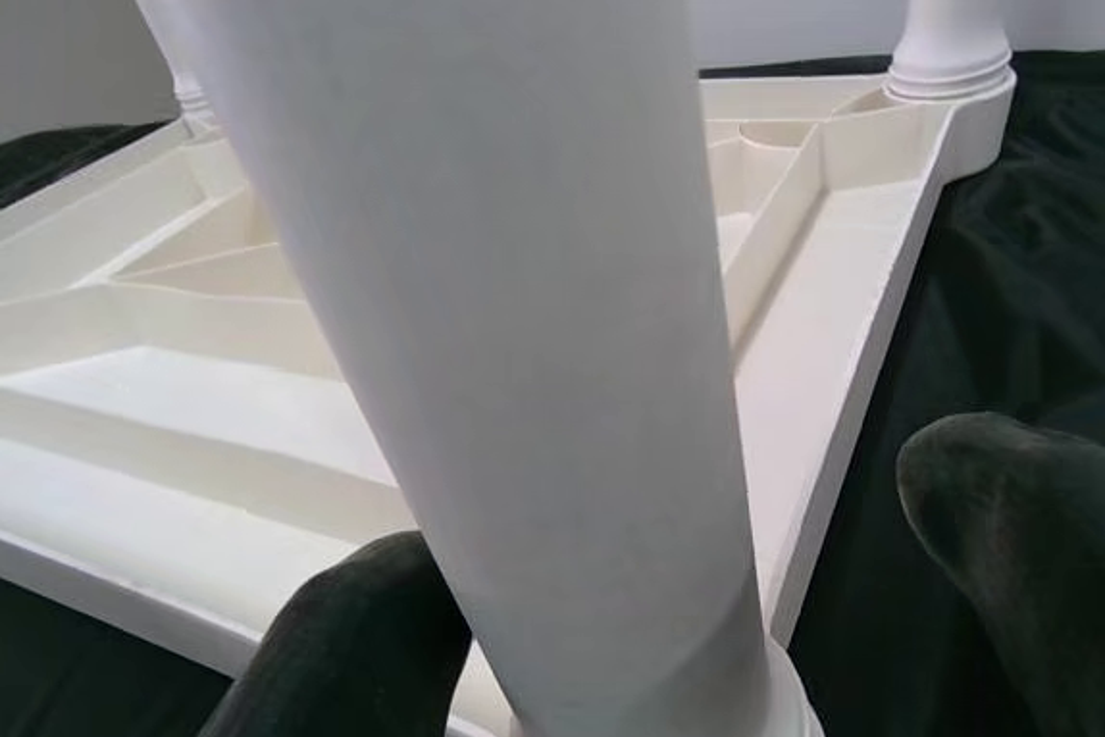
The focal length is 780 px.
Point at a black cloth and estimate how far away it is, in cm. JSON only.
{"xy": [1067, 306], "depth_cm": 24.6}
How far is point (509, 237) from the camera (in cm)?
5.3
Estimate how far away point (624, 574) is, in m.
0.067
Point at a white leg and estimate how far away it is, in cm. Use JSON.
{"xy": [951, 52], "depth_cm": 30.9}
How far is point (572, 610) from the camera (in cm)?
6.9
